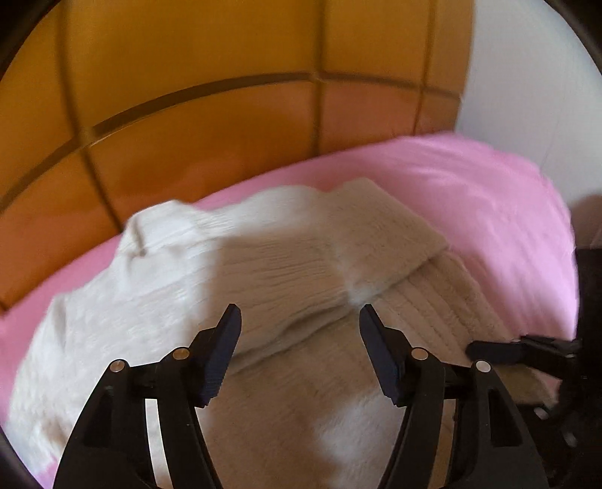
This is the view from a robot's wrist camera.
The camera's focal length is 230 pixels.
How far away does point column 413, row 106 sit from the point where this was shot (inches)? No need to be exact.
19 inches
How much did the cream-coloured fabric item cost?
I can't tell what it cost from the photo.
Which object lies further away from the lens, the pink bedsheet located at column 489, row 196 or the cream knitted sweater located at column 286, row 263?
the pink bedsheet
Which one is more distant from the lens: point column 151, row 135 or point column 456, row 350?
point column 151, row 135
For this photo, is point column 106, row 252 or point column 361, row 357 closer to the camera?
point column 361, row 357
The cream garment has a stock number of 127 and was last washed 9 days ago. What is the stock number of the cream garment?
The cream garment's stock number is 127.
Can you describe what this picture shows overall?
A light-coloured piece of fabric, which looks like a folded garment, lies on a pink surface in front of a brown panel divided into sections by dark lines. Black gripper fingers reach in from the bottom, and a pale wall is visible at the upper right.
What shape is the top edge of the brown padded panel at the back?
Its top edge isn't visible, because it runs out of the top of the picture.
